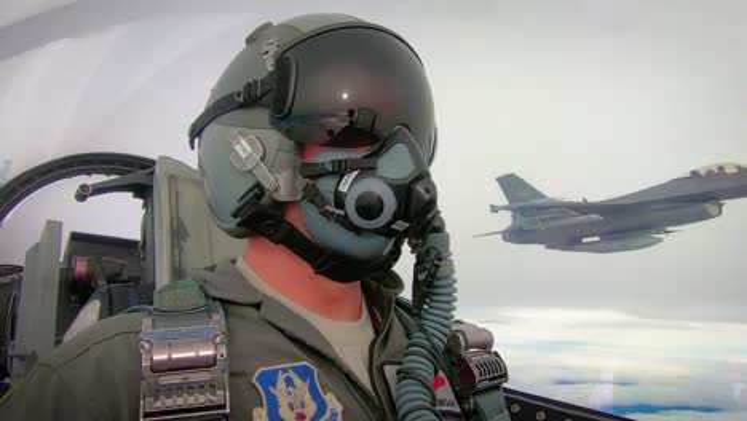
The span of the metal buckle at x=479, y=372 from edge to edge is 6 cm.
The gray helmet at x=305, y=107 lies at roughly 111 cm from the camera.
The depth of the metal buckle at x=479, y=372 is 116 cm.
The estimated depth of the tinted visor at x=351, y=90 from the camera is 112 cm.
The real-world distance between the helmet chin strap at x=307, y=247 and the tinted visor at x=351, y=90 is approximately 18 cm.
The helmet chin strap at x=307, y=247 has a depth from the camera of 112 cm.
